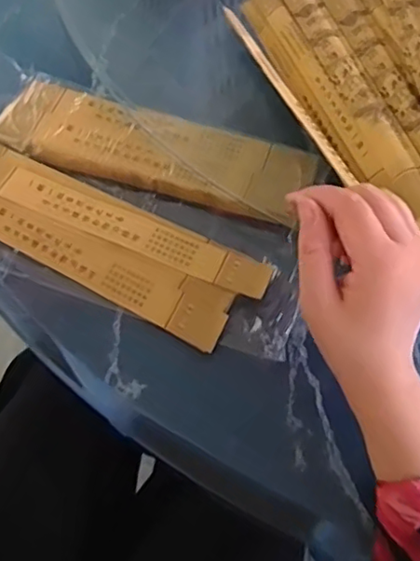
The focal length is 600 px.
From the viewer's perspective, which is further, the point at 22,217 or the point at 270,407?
the point at 22,217

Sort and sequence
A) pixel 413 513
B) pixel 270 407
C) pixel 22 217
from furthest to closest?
1. pixel 22 217
2. pixel 270 407
3. pixel 413 513

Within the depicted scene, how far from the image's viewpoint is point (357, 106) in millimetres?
457

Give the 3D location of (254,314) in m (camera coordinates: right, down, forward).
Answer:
(0.033, 0.025, 0.452)

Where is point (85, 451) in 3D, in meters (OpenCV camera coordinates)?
(-0.135, 0.185, 0.682)

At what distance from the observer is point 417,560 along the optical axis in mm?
348

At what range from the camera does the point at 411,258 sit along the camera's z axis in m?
0.341

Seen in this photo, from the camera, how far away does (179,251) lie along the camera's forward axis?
0.465 m

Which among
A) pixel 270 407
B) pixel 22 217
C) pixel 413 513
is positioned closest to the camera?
pixel 413 513

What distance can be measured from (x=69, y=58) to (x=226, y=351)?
33.1cm

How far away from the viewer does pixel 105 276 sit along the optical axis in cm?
46.2

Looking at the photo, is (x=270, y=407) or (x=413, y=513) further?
(x=270, y=407)

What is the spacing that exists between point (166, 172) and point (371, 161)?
6.38 inches

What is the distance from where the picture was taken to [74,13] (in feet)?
1.871

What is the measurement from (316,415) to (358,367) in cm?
9.1

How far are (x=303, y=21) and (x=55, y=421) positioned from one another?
1.641 feet

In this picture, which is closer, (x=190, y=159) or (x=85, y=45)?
(x=190, y=159)

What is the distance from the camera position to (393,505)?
35.7cm

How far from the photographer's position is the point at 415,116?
1.452 ft

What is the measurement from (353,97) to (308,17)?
0.306ft

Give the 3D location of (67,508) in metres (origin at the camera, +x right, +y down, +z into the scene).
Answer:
(-0.143, 0.228, 0.637)

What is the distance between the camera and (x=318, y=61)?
483 millimetres

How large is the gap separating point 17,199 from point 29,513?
0.330 metres
